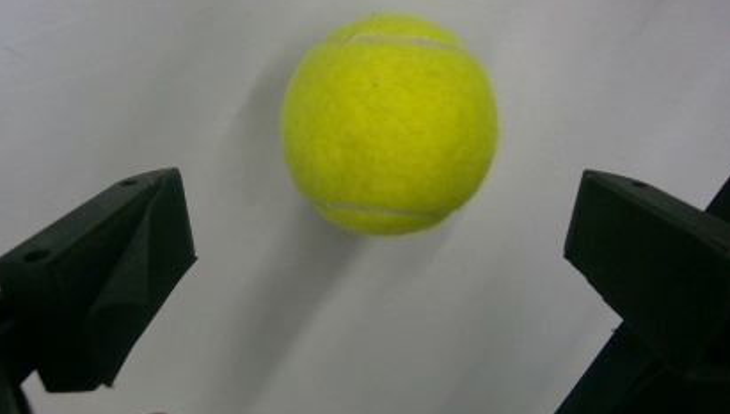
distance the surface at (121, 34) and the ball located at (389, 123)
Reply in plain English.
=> Going straight from the surface at (121, 34) to the ball located at (389, 123) covers 11.3 cm.
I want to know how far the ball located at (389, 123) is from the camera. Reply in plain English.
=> Seen from the camera, the ball located at (389, 123) lies at a depth of 9.3 cm.
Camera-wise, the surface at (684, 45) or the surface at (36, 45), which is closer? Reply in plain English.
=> Between the surface at (684, 45) and the surface at (36, 45), the one closer to the camera is the surface at (36, 45).
